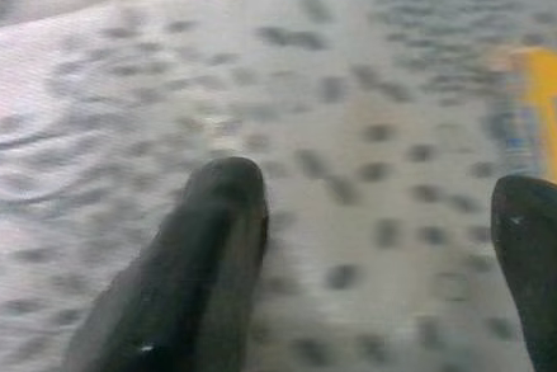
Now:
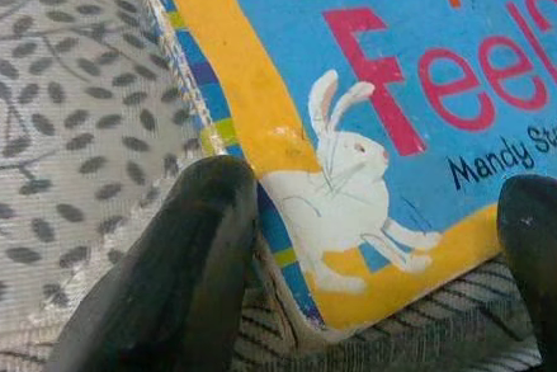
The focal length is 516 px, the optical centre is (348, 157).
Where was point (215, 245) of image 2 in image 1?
on the gripper
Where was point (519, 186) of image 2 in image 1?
on the gripper
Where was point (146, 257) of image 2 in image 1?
on the gripper
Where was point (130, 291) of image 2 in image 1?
on the gripper
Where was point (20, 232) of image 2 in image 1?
out of view
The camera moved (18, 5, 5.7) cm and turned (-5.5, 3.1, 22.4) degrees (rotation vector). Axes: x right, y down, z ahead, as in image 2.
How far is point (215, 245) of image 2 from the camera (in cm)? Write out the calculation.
Match in image 1: it moves with the camera, so can't triangulate
Depth by eye ~ 7.5 cm
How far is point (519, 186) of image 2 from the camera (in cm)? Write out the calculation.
Match in image 1: it moves with the camera, so can't triangulate
Depth by eye ~ 9.9 cm
